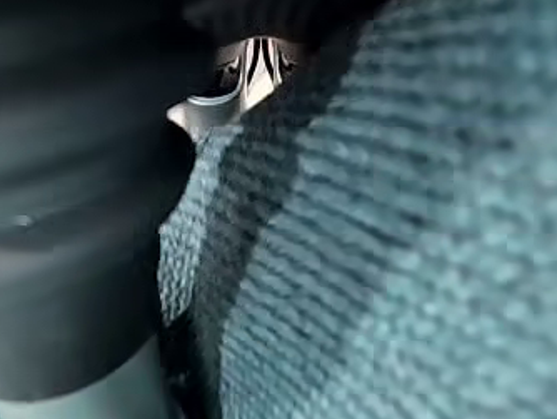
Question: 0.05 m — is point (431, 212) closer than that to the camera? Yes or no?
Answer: No

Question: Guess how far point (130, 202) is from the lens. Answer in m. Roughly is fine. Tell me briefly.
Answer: From where the picture was taken, point (130, 202) is about 0.07 m away.

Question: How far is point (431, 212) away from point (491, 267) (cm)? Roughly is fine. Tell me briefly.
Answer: The 3D distance between point (431, 212) and point (491, 267) comes to 1 cm.

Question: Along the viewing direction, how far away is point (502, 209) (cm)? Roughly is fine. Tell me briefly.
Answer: In this image, the depth of point (502, 209) is roughly 7 cm.

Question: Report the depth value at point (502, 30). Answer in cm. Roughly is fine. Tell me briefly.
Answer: The camera is separated from point (502, 30) by 7 cm.

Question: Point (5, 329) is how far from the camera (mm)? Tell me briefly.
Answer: The camera sees point (5, 329) at a depth of 67 mm.

